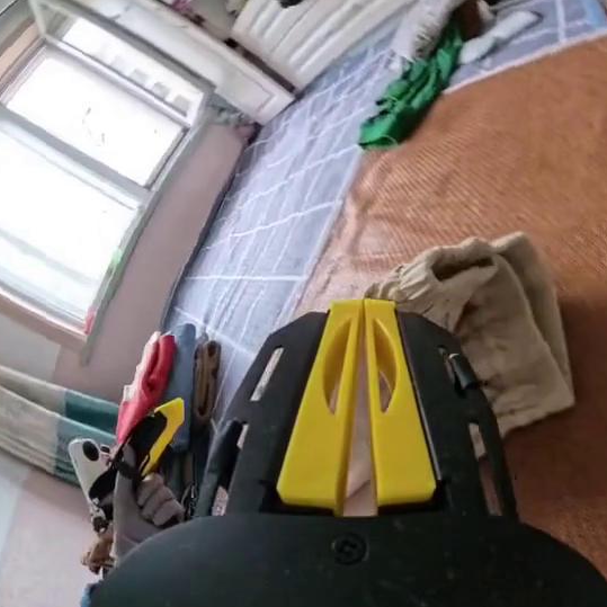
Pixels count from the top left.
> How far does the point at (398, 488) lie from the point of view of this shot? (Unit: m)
0.058 m.
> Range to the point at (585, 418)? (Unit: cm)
16.1 cm.
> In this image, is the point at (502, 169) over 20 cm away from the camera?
Yes.
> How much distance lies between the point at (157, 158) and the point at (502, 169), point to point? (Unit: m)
2.309 m.
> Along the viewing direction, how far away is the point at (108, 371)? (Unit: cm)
167.4 cm.
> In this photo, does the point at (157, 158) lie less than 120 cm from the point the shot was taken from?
No.
